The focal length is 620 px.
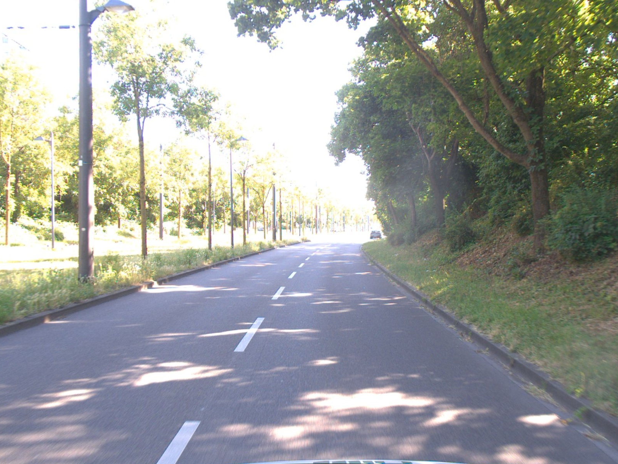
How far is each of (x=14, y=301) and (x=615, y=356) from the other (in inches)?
341

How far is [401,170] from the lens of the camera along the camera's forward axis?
80.6 ft

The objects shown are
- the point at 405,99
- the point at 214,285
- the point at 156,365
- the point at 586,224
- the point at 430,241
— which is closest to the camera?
the point at 156,365

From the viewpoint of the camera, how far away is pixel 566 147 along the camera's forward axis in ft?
63.9

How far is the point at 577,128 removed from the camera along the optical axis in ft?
61.8

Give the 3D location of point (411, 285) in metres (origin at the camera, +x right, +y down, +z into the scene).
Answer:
(2.67, 1.33, 16.24)

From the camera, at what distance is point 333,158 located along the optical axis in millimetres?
38806

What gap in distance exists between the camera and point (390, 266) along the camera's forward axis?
2263 cm

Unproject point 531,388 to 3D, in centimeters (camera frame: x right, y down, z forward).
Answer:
(224, 150, 622)

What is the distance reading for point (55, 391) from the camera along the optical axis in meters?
5.97

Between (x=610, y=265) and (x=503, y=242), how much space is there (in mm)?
7274

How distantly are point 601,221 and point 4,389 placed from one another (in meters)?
9.42

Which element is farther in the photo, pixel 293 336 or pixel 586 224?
pixel 586 224

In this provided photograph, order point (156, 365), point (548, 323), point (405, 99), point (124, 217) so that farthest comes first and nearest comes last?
1. point (124, 217)
2. point (405, 99)
3. point (548, 323)
4. point (156, 365)

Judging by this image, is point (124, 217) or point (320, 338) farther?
point (124, 217)

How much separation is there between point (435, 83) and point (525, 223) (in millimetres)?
4122

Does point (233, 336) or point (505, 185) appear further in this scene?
point (505, 185)

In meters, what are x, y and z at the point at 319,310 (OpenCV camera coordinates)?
(0.21, 1.47, 12.26)

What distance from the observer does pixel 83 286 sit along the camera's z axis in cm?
1267

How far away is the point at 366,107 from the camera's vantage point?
89.0 feet

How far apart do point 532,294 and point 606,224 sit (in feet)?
6.14

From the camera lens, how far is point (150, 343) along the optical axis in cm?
849

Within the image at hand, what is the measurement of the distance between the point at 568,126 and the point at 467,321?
1100 centimetres
